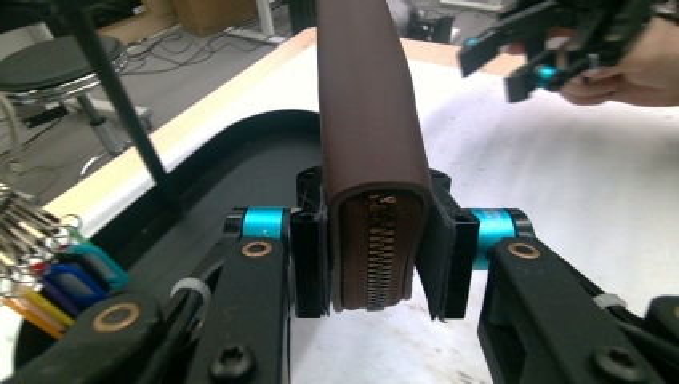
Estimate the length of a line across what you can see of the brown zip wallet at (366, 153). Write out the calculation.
Real span ≈ 2.5 cm
Endpoints: (323, 157), (424, 148)
Span in pixels = √((424 - 323)² + (157 - 148)²) = 101 px
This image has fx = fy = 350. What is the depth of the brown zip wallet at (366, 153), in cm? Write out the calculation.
Depth = focal length · real span / span in pixels = 350 · 2.5 / 101 = 8.7 cm
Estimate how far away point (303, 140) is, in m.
0.369
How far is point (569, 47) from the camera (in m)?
0.254
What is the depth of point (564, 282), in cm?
6.3
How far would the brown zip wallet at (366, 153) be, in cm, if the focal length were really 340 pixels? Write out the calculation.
Depth = focal length · real span / span in pixels = 340 · 2.5 / 101 = 8.4 cm
